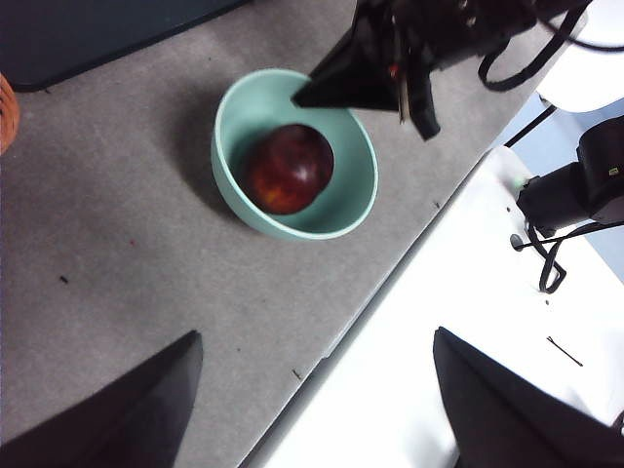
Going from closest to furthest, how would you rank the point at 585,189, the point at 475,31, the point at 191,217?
1. the point at 475,31
2. the point at 191,217
3. the point at 585,189

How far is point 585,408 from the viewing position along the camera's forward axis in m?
0.455

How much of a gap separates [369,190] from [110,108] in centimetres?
18.4

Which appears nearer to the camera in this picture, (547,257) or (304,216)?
(304,216)

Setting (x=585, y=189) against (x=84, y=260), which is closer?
(x=84, y=260)

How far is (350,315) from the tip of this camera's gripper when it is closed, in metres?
0.224

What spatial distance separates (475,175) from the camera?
475mm

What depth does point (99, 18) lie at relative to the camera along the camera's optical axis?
308 millimetres

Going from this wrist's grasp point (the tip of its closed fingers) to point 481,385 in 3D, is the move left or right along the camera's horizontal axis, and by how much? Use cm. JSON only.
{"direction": "right", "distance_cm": 3.2}

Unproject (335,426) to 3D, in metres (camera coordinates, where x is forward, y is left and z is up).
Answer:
(0.312, -0.012, -0.135)

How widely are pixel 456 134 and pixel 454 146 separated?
1.7cm

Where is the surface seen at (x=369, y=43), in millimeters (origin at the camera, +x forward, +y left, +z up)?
(281, -31, 121)

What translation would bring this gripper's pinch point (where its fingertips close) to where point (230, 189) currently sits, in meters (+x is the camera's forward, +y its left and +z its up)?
(0.151, 0.056, 0.058)

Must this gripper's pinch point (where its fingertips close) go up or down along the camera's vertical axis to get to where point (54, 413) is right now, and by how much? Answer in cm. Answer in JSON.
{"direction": "down", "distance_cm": 6.6}

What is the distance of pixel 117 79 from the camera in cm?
30.6

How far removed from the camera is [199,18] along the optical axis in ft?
1.146

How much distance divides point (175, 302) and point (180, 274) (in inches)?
0.73

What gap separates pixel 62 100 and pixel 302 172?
159mm

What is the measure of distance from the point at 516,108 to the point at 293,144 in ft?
1.249

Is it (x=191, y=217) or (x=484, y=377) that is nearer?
(x=484, y=377)

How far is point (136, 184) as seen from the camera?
291 mm

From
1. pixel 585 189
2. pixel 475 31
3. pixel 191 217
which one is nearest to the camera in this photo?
pixel 475 31

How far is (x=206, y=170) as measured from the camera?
31.9 cm

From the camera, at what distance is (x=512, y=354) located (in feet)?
1.386

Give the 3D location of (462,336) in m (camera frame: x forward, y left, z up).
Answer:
(0.398, -0.128, -0.092)

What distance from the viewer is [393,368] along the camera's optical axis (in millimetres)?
351

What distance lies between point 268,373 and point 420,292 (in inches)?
6.21
